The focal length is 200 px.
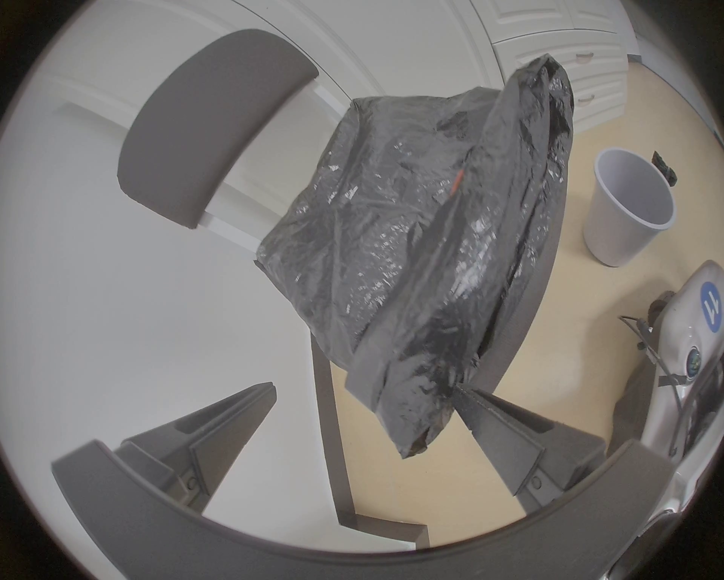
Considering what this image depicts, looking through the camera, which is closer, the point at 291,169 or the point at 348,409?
the point at 291,169

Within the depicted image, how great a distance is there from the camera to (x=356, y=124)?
282 millimetres

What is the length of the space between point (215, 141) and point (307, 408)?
785 millimetres

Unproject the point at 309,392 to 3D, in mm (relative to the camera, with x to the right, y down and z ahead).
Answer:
(-197, 381, 673)

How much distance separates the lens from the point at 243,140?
233mm

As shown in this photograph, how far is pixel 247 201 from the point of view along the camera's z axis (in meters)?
0.51

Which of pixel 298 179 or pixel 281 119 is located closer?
pixel 281 119

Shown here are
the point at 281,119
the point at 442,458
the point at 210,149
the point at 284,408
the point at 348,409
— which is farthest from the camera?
the point at 348,409

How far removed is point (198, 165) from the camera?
0.683ft

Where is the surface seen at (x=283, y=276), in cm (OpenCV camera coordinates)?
(-10.8, -2.0, 26.0)

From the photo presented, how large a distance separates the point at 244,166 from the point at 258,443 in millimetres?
784

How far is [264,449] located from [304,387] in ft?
0.86

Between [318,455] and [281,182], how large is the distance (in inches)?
35.92

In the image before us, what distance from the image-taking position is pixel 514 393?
384 millimetres

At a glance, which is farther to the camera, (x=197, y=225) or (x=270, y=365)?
(x=270, y=365)

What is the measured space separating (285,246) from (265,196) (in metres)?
0.38

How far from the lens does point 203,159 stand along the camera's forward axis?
0.684 feet

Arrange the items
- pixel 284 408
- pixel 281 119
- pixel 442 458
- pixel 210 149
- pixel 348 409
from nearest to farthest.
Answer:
pixel 210 149, pixel 281 119, pixel 442 458, pixel 284 408, pixel 348 409

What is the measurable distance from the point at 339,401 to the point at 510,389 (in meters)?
0.61

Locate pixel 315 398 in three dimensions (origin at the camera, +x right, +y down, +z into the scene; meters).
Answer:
(-0.175, 0.412, 0.682)

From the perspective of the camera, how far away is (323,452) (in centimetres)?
58.2

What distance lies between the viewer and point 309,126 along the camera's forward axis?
375 millimetres

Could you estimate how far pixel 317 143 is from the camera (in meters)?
0.42
